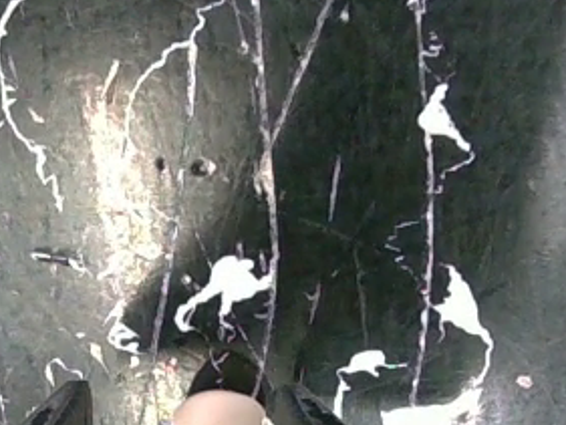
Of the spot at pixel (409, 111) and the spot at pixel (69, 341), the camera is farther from the spot at pixel (69, 341).
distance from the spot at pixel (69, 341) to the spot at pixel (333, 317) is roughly 0.054 m
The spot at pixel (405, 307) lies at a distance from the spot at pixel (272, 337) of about 0.026 m.
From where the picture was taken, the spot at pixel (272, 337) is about 0.152 m away.
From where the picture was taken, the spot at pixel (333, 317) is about 0.149 m away.
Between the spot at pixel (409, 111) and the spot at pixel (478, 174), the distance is 0.016 m.
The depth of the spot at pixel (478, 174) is 0.139 m.
